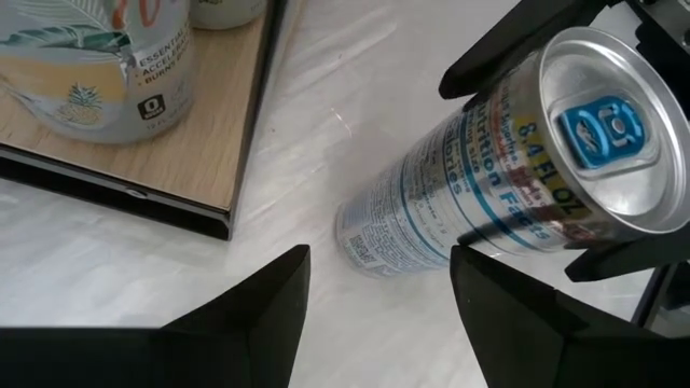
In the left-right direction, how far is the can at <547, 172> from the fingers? Right: 0.036 m.
